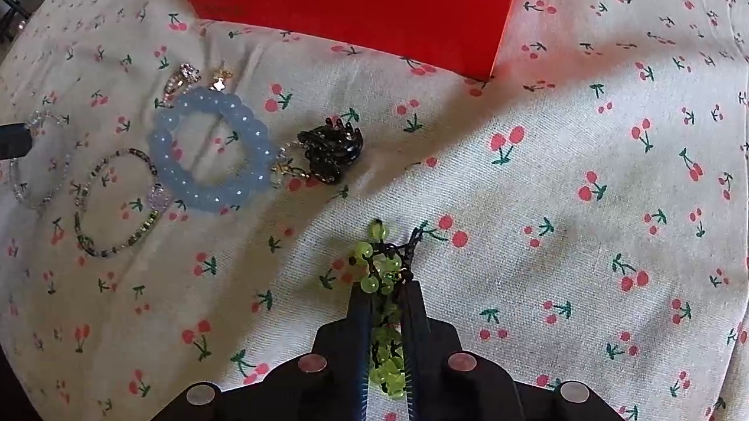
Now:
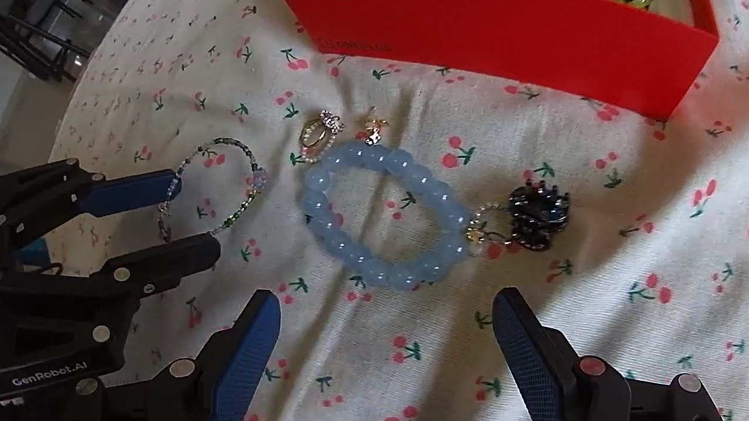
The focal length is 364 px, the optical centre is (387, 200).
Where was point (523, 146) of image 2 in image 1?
[333, 94]
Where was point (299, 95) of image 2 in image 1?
[171, 50]
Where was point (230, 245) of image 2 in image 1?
[96, 173]
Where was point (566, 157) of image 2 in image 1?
[370, 104]
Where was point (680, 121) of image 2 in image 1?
[501, 81]
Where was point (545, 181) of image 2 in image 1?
[346, 123]
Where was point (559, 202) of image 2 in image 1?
[348, 137]
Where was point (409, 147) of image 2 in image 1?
[240, 93]
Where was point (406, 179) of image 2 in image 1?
[230, 118]
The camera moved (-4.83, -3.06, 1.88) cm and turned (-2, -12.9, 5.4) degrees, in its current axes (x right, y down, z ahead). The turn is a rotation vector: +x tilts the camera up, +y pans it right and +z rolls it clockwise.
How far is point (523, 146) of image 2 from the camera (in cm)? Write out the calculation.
Match in image 1: (333, 94)
Lens distortion: too large to triangulate
Depth ≈ 13.9 cm
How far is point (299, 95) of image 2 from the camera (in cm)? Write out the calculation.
Match in image 1: (171, 50)
Lens distortion: too large to triangulate
Depth ≈ 17.8 cm
